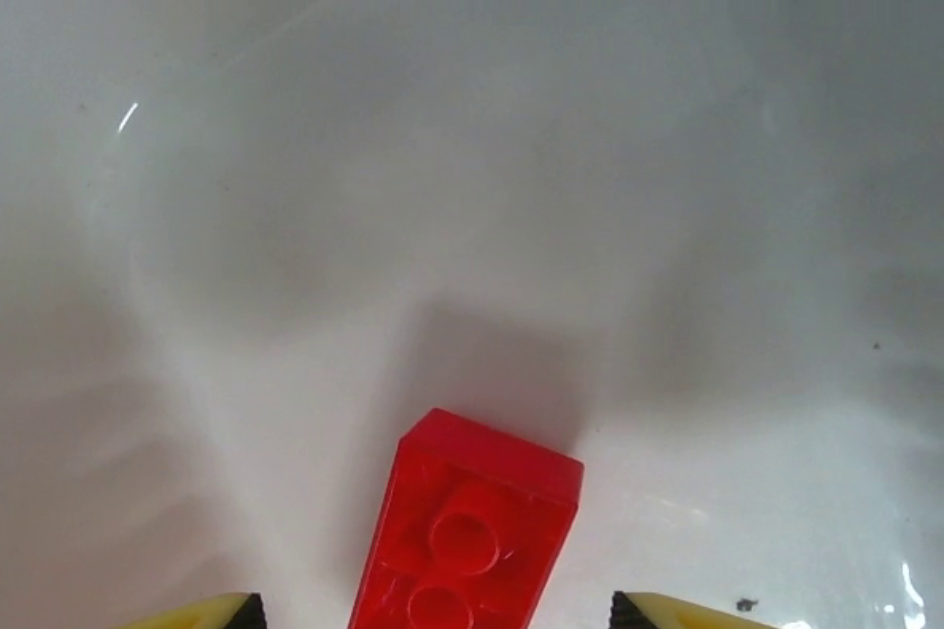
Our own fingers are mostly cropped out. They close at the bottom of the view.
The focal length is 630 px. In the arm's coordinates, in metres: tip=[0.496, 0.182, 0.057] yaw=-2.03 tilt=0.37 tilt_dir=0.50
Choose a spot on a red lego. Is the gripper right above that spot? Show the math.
Red lego: at (479, 507)
Spot straight below the gripper: (466, 571)
Gap right in the picture ≈ 0.002 m
Gap up in the picture ≈ 0.012 m
Picture right, in the arm's axes = (cos(yaw), sin(yaw)) = (cos(-2.03), sin(-2.03)) = (-0.443, -0.896)
Picture up, in the arm's axes = (-sin(yaw), cos(yaw)) = (0.896, -0.443)
Move = gap right × picture right + gap up × picture up = 0.002 × (-0.443, -0.896) + 0.012 × (0.896, -0.443) = (0.010, -0.007) m
Target = tip + move = (0.496, 0.182) + (0.010, -0.007) = (0.506, 0.175) m
Length of the move = √(0.010² + (-0.007)²) = 0.012 m
Lined up (within 0.02 m)? 0.012 < 0.02, so yes
